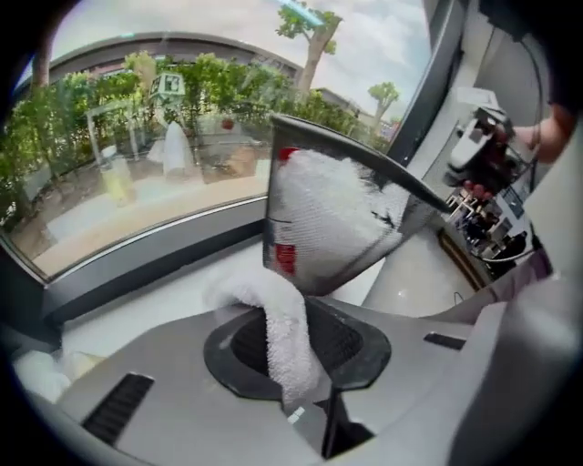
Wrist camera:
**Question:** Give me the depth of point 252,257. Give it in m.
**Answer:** ~0.284 m

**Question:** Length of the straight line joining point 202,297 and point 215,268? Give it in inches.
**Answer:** ~2.4 in

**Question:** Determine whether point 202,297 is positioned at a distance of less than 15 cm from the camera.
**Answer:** nope

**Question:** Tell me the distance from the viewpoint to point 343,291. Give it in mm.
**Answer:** ~258 mm

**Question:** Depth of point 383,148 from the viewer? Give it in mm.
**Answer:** ~745 mm

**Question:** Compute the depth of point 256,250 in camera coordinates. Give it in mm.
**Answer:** ~299 mm

